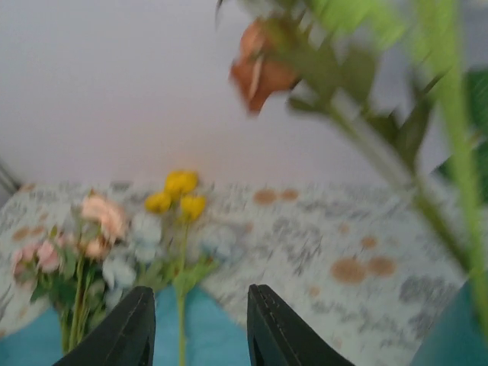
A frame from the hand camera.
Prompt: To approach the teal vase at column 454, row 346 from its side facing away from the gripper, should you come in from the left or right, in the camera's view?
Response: Right

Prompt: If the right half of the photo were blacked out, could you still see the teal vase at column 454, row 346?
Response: No

